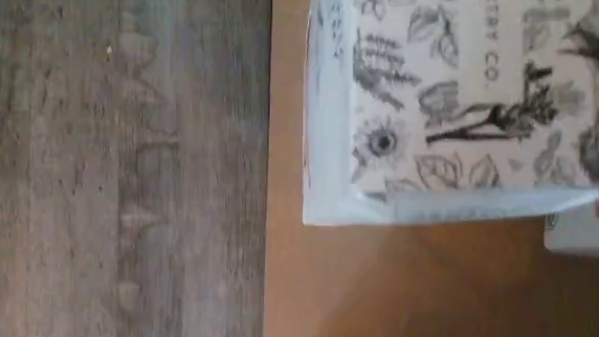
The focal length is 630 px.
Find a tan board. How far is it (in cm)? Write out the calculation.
Position in the image: (400, 292)
Edges: (267, 228), (541, 228)
Span in the image = 541 - 267 = 274 px
True span ≈ 14.3 cm
Depth = focal length * true span / span in the image = 630 * 14.3 / 274 = 32.9 cm
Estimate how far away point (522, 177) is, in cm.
14.4
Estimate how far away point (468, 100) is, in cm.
14.6
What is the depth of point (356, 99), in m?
0.150
